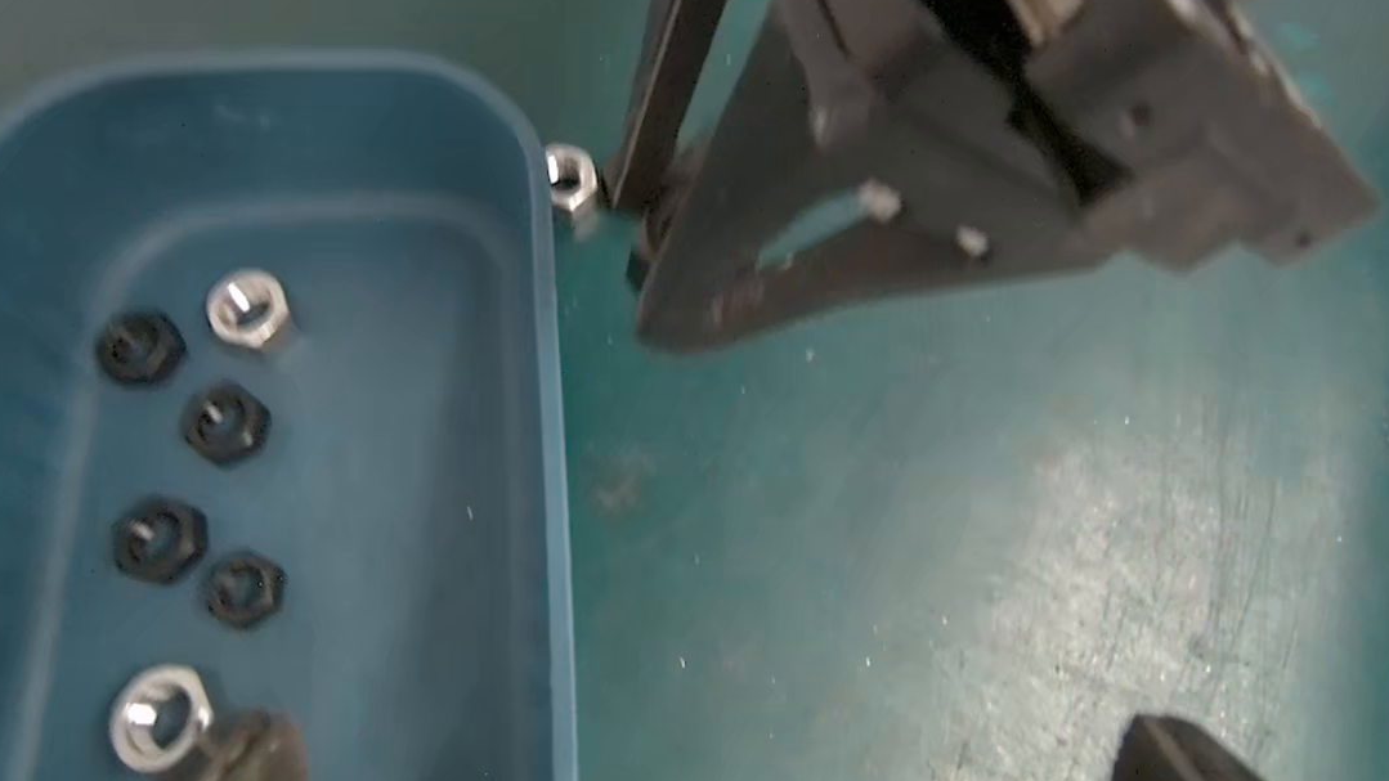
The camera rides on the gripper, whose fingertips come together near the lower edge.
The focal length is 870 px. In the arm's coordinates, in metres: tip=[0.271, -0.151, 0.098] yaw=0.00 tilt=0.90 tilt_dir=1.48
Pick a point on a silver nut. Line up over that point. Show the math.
Silver nut: at (161, 695)
Where the gripper would land: (663, 733)
Gap right in the image ≈ -0.101 m
Gap up in the image ≈ 0.007 m
Image right, in the arm's axes = (cos(yaw), sin(yaw)) = (cos(0.00), sin(0.00)) = (1.000, 0.000)
Image up, in the arm's axes = (-sin(yaw), cos(yaw)) = (0.000, 1.000)
Move = gap right × image right + gap up × image up = -0.101 × (1.000, 0.000) + 0.007 × (0.000, 1.000) = (-0.101, 0.007) m
Goal = tip + move = (0.271, -0.151) + (-0.101, 0.007) = (0.170, -0.144) m
Length of the move = √((-0.101)² + 0.007²) = 0.101 m
Lined up before the move (within 0.02 m)? 0.101 ≥ 0.02, so no
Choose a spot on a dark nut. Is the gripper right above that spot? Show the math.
Dark nut: at (247, 582)
Where the gripper would land: (663, 733)
Gap right in the image ≈ -0.090 m
Gap up in the image ≈ 0.028 m
Image right, in the arm's axes = (cos(yaw), sin(yaw)) = (cos(0.00), sin(0.00)) = (1.000, 0.000)
Image up, in the arm's axes = (-sin(yaw), cos(yaw)) = (0.000, 1.000)
Move = gap right × image right + gap up × image up = -0.090 × (1.000, 0.000) + 0.028 × (0.000, 1.000) = (-0.090, 0.028) m
Goal = tip + move = (0.271, -0.151) + (-0.090, 0.028) = (0.181, -0.123) m
Length of the move = √((-0.090)² + 0.028²) = 0.094 m
Lined up (within 0.02 m)? 0.094 ≥ 0.02, so no
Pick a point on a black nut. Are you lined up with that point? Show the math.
Black nut: at (161, 534)
Where the gripper would land: (663, 733)
Gap right in the image ≈ -0.109 m
Gap up in the image ≈ 0.037 m
Image right, in the arm's axes = (cos(yaw), sin(yaw)) = (cos(0.00), sin(0.00)) = (1.000, 0.000)
Image up, in the arm's axes = (-sin(yaw), cos(yaw)) = (0.000, 1.000)
Move = gap right × image right + gap up × image up = -0.109 × (1.000, 0.000) + 0.037 × (0.000, 1.000) = (-0.109, 0.037) m
Goal = tip + move = (0.271, -0.151) + (-0.109, 0.037) = (0.162, -0.114) m
Length of the move = √((-0.109)² + 0.037²) = 0.115 m
Lined up (within 0.02 m)? 0.115 ≥ 0.02, so no
